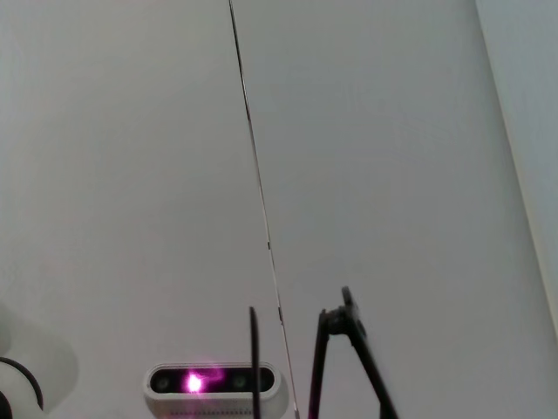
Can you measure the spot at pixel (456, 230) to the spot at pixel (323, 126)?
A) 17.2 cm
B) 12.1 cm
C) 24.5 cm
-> C) 24.5 cm
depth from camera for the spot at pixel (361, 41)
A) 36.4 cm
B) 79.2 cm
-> B) 79.2 cm
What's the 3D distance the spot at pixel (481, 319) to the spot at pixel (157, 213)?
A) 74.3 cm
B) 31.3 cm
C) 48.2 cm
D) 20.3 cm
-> C) 48.2 cm
